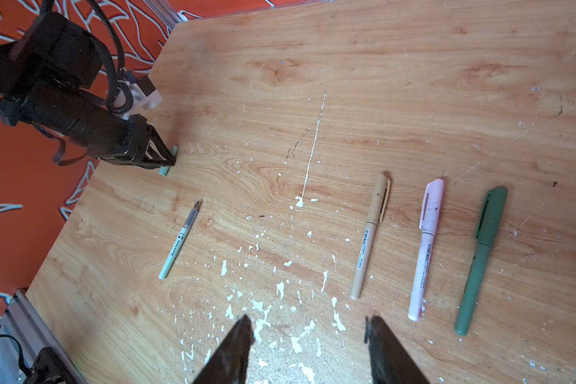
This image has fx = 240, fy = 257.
If the hand keeps moving straight where it points, how far until the fingertips are level with the pink pen at (434, 189)? -> The pink pen at (434, 189) lies ahead of the gripper tips, along the gripper axis, by 17 cm.
Sighting down the gripper, is the tan pen at (381, 193) within 4.2 cm of that line? Answer yes or no. -> no
Measure the sideways offset of the pink pen at (434, 189) from the jaws. -> Measured left/right from the fingertips, the pink pen at (434, 189) sits 14 cm right.
What is the separation between the fingertips and the dark green pen at (494, 201)? -> The dark green pen at (494, 201) lies roughly 24 cm from the fingertips.
Looking at this frame, how far are the fingertips from the pale green pen at (195, 210)? -> The straight-line distance between the gripper tips and the pale green pen at (195, 210) is 36 cm.
